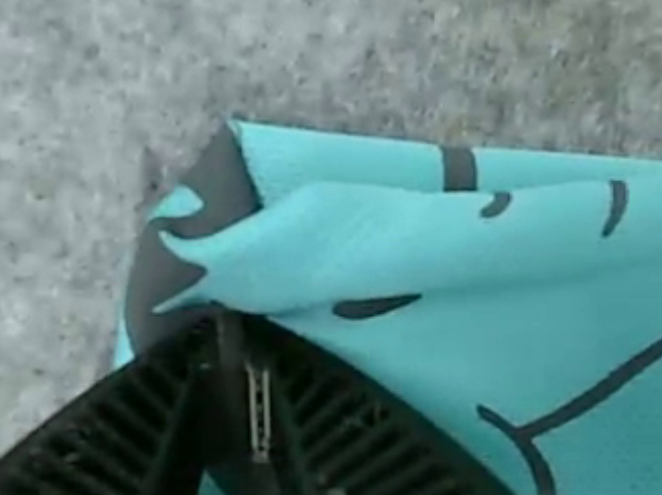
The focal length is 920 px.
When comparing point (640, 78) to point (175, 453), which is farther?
point (640, 78)

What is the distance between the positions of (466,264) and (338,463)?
0.033 metres

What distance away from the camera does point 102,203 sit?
117mm

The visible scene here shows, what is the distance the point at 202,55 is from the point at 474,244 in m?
0.042

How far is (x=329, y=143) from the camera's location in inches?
4.60

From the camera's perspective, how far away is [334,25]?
11.8 cm

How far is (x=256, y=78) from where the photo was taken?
11.7 cm

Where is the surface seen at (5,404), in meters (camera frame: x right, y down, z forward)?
(-0.042, 0.020, 0.119)

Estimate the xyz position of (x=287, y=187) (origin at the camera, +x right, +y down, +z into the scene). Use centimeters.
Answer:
(-0.6, -0.8, 11.7)

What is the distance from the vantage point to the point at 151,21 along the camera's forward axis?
11.3cm

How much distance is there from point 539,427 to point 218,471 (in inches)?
1.69

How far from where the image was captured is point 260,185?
116 millimetres

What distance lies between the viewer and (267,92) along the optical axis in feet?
0.387

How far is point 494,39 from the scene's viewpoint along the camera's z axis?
0.123m

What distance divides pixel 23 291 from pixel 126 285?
0.043ft

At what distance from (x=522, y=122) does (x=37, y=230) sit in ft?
0.215

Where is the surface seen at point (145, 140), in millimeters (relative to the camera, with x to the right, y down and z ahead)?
(-24, -14, 116)

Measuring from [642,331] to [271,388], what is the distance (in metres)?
0.051

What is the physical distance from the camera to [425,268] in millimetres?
119
